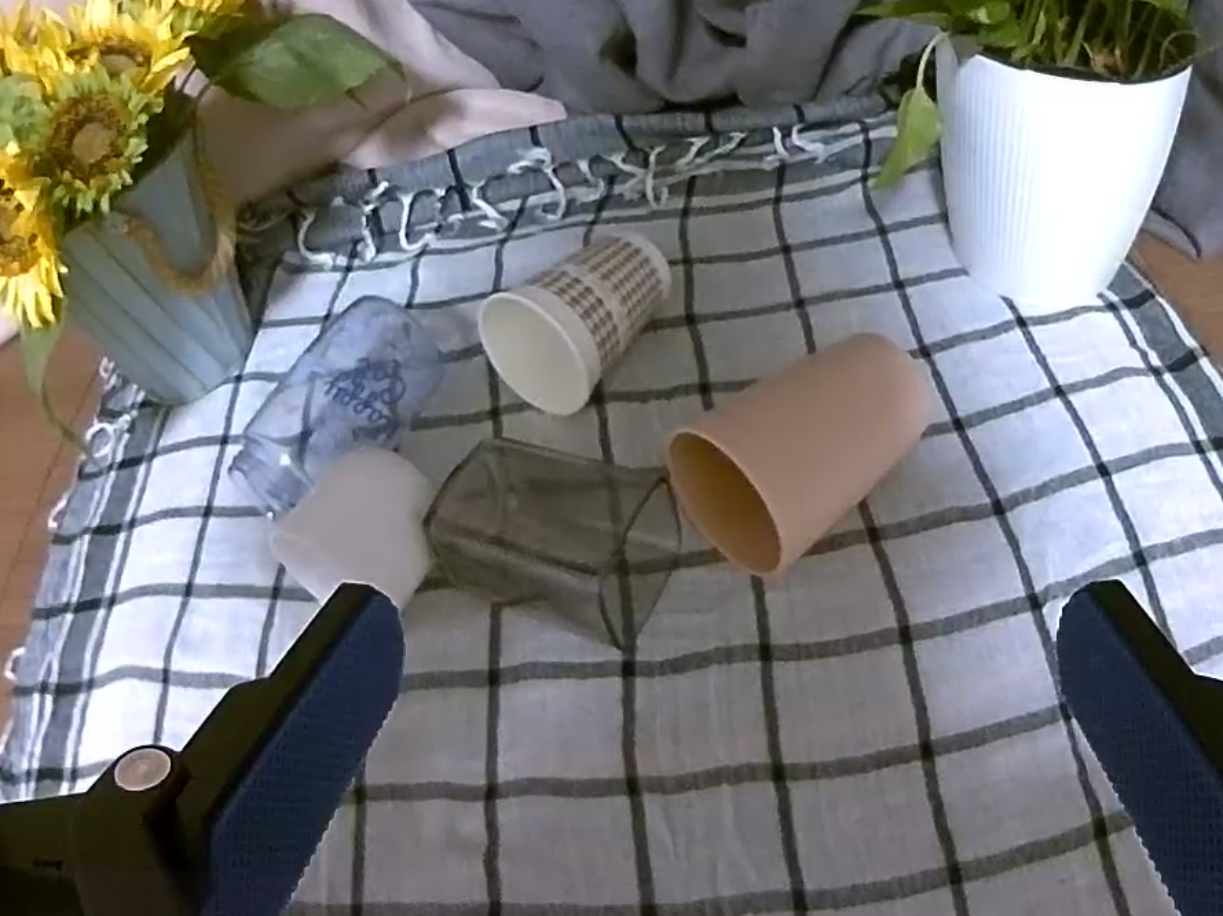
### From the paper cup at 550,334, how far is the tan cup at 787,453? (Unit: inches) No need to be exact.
~6 in

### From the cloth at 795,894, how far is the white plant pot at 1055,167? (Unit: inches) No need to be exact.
~14 in

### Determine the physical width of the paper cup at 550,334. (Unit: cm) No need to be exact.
~6 cm

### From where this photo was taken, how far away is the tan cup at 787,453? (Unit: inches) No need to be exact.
~13 in

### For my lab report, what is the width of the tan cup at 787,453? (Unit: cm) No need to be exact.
~7 cm

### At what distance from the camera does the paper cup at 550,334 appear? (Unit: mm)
~406 mm

